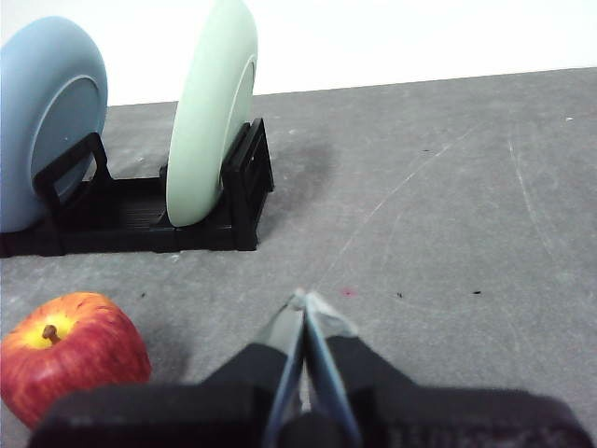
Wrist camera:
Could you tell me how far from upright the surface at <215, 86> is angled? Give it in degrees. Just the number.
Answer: 10
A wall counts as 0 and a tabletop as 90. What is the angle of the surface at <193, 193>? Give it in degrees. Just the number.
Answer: 29
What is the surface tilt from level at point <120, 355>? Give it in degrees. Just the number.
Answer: 76
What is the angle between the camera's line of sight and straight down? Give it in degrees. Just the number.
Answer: 57
